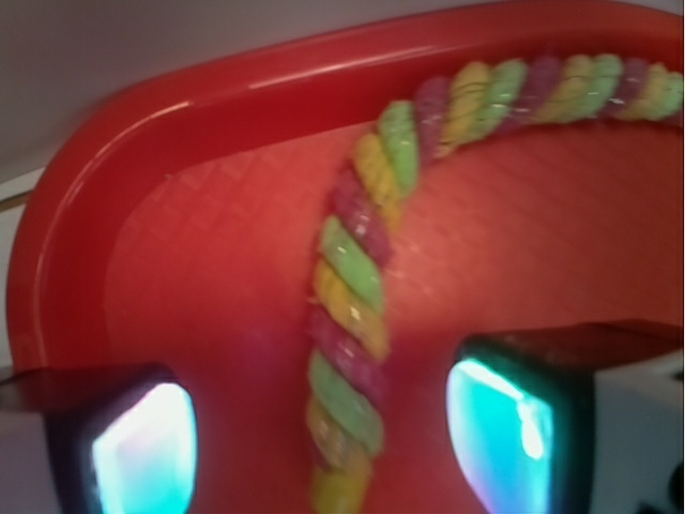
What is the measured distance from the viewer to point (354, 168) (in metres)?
0.08

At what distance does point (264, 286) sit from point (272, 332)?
0.01 m

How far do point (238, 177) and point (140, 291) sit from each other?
0.04 m

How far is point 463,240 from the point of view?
93 millimetres

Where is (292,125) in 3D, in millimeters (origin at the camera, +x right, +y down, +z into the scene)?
(-8, -35, 90)

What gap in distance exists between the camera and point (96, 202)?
84 mm

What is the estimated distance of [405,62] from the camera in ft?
0.27

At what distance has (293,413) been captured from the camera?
0.09 m

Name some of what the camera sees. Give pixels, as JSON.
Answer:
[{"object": "rope", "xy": [353, 320]}]

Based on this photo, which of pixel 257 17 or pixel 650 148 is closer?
pixel 257 17

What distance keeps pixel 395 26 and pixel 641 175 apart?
8.4cm

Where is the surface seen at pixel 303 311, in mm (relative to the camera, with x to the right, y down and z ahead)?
(-6, 13, 91)

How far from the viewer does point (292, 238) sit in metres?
0.09

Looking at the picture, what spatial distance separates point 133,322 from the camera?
0.09 meters

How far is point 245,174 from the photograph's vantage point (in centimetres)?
9.3

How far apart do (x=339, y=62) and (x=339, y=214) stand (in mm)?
36
